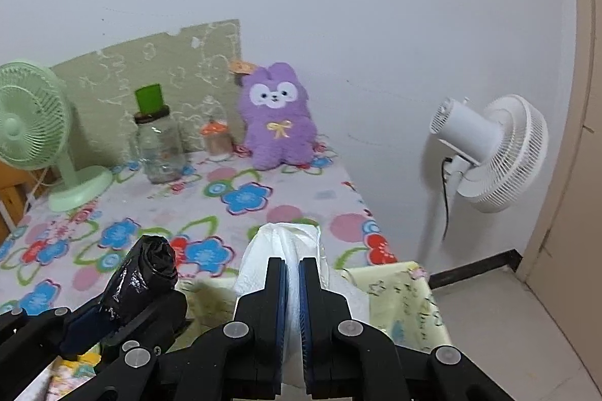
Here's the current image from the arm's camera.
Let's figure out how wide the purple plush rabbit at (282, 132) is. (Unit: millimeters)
125 mm.
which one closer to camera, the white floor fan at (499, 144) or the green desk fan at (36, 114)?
The green desk fan.
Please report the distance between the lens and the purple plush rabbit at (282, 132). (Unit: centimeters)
57.3 cm.
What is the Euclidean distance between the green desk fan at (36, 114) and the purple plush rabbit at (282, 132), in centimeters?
46.0 cm.
